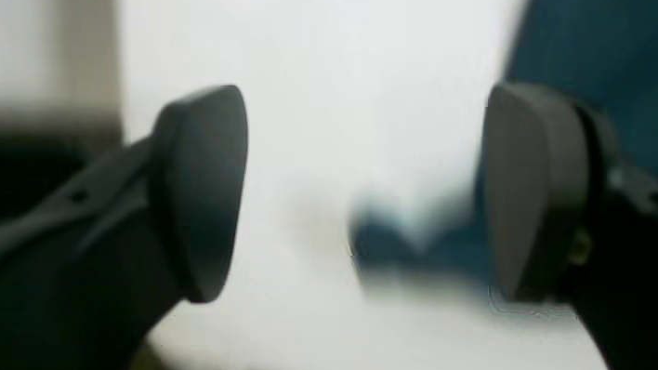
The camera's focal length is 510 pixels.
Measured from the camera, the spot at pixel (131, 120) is 12.9 in away.
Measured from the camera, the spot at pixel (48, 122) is 18.9 in away.
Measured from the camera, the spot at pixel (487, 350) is 10.3 in away.
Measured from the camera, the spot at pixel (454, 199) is 10.2 in away.
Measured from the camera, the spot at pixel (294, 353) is 12.1 in away.
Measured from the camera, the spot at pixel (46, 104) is 18.5 in away.
